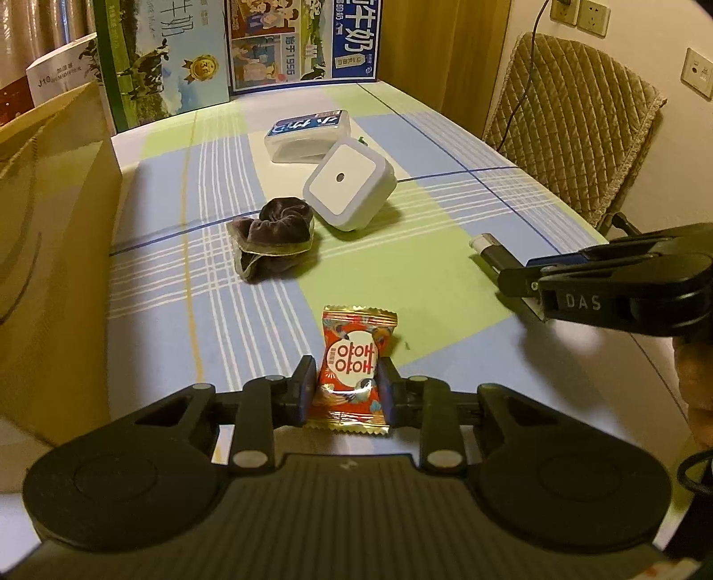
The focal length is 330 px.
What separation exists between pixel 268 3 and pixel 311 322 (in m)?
0.536

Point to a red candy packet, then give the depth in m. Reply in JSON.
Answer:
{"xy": [355, 362], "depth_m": 0.152}

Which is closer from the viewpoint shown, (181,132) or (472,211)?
(472,211)

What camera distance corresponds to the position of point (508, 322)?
207mm

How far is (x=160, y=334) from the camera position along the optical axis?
188mm

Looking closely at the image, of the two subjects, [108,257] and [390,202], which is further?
[390,202]

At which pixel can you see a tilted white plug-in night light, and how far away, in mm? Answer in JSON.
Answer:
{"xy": [348, 188], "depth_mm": 241}

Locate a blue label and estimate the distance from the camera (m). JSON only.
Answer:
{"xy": [306, 124], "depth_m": 0.310}

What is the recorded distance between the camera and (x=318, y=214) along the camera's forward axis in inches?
10.85

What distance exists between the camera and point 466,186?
321mm

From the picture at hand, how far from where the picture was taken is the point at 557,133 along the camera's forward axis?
0.626m

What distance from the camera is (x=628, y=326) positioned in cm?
9.1

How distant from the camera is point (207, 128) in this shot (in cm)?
39.9

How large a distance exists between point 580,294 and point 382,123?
38.2 centimetres

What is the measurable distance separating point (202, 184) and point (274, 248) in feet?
0.535

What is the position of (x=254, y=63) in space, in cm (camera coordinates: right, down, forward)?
(-16.2, -38.3, 47.1)

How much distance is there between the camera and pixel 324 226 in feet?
0.871

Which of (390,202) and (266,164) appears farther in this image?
(266,164)

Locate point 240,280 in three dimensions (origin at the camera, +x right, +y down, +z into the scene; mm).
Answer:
(-74, -2, 223)

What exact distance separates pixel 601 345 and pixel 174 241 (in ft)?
1.136
